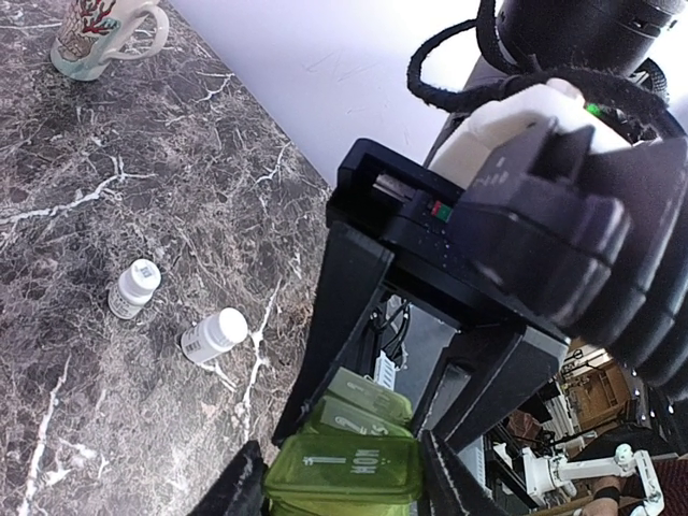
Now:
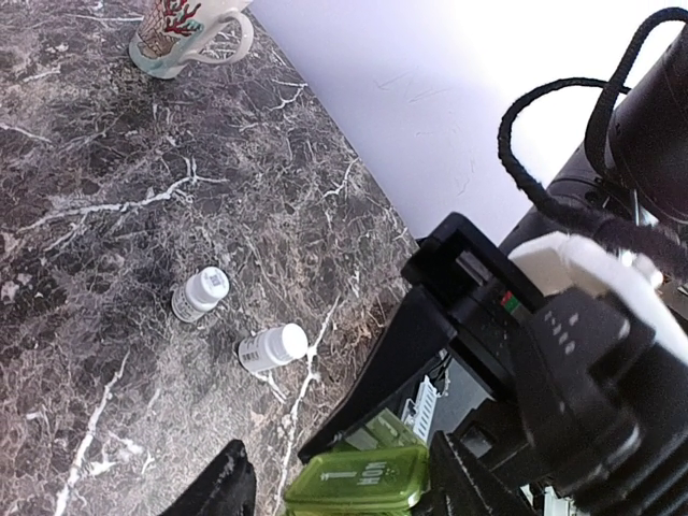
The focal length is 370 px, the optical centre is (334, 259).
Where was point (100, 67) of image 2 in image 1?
[22, 75]
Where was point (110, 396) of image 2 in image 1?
[56, 402]
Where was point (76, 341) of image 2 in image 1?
[17, 350]
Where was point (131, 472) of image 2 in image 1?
[87, 478]
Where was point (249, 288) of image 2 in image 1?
[186, 279]
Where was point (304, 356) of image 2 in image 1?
[249, 341]
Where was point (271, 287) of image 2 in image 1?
[209, 276]
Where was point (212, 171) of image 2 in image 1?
[139, 167]
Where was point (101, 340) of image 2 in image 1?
[42, 346]
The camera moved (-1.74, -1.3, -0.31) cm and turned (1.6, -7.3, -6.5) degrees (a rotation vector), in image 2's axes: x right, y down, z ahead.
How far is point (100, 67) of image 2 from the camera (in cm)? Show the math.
In image 1: (22, 75)
Lens distortion: too large to triangulate
Estimated depth ≈ 29.4 cm
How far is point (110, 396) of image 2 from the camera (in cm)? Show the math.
In image 1: (56, 402)
Lens distortion: too large to triangulate
Estimated depth ≈ 20.9 cm
